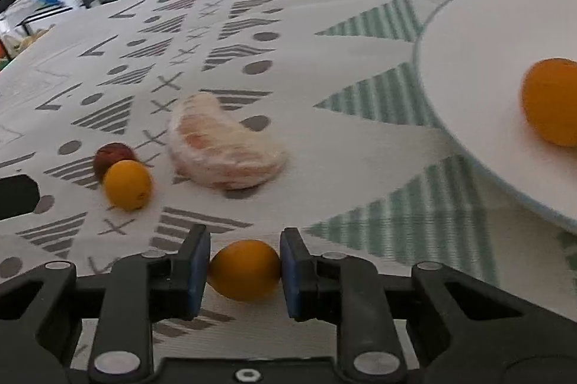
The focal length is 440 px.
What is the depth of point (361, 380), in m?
0.053
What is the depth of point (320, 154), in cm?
21.2
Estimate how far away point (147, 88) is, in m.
0.298
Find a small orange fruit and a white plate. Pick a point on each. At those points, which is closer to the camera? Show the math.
Small orange fruit: pixel (244, 270), depth: about 12.3 cm
White plate: pixel (465, 70), depth: about 19.5 cm
Depths: 12.3 < 19.5
Closer: small orange fruit
